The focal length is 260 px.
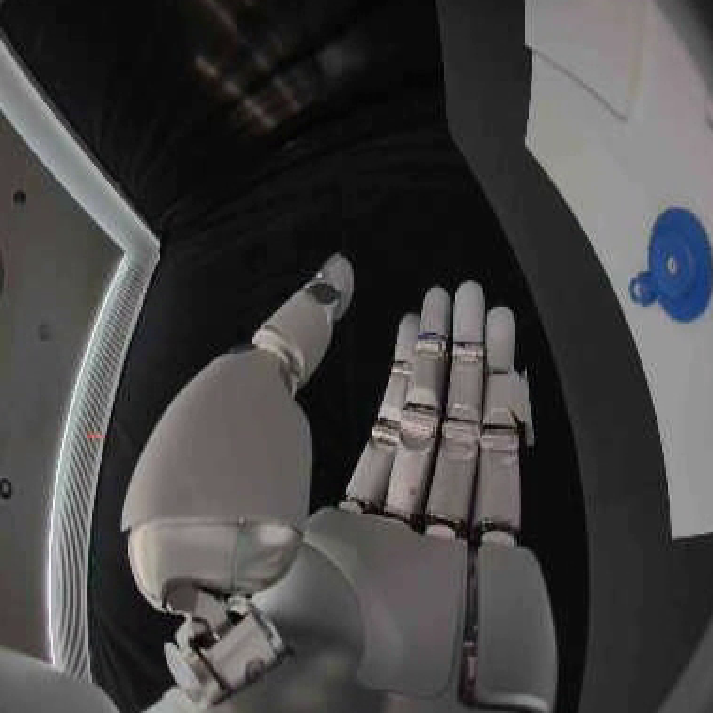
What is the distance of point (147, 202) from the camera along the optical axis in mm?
1055

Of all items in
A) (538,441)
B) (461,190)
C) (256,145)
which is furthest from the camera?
(256,145)

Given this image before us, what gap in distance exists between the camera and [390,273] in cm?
70.8

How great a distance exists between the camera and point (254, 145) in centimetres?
96.5

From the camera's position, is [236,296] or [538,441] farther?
[236,296]

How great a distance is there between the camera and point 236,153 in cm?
97.5

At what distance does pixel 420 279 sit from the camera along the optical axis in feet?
2.222

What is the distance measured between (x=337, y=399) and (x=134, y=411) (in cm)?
106.9

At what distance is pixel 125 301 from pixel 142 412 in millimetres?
573

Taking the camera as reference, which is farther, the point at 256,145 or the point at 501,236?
the point at 256,145

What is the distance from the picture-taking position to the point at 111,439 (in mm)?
987

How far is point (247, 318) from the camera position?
831 millimetres

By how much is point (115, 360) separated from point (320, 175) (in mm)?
1339

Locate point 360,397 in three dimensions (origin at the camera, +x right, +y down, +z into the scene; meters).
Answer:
(0.010, 0.082, 0.644)

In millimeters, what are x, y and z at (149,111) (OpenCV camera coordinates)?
(-862, -865, 696)

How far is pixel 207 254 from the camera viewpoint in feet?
3.335

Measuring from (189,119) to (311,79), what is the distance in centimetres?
54.7
